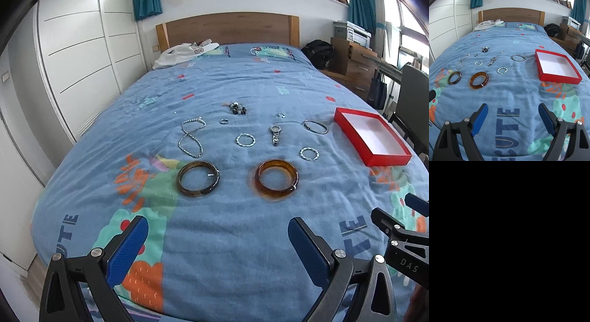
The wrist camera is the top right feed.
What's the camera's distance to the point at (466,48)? Approximately 19.1 inches.
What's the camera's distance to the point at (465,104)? Approximately 7.9 inches.
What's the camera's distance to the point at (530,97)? Approximately 8.7 inches.
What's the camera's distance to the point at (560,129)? Approximately 1.9 inches.
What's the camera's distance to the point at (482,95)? Approximately 8.9 inches.
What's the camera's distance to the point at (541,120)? Approximately 6.8 inches.
